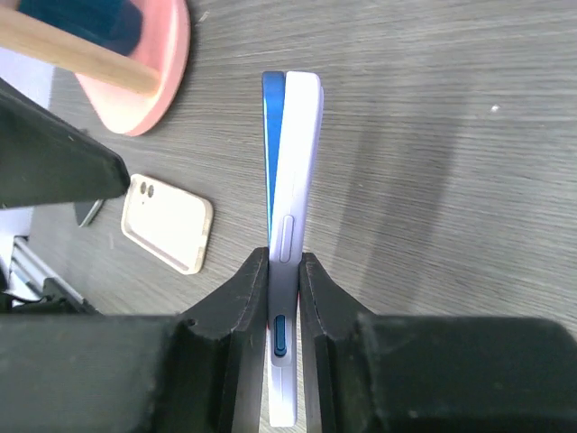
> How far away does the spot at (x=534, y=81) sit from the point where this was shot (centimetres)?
Approx. 18.6cm.
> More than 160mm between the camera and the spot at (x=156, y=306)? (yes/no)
Yes.
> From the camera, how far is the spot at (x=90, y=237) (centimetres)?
Approx. 50.1cm.
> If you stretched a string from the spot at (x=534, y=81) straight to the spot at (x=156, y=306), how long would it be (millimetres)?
Approx. 384mm.
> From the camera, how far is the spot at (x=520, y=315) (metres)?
Approx. 0.183m.
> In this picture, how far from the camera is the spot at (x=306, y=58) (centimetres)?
Approx. 28.0cm.
